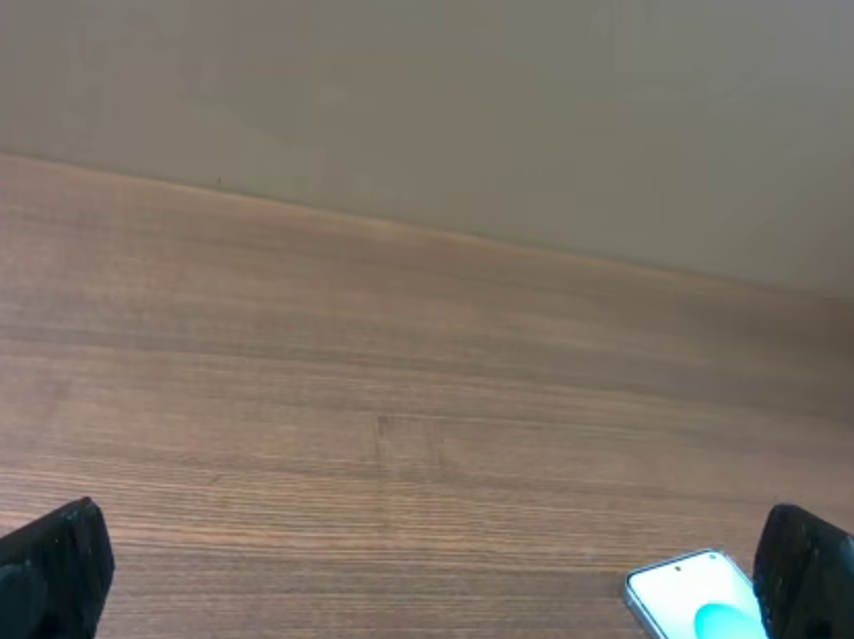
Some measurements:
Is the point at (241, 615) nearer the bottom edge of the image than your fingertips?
yes
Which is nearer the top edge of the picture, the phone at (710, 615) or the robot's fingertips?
the robot's fingertips
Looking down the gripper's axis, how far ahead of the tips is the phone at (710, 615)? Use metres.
0.148 m
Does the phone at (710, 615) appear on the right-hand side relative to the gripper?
yes
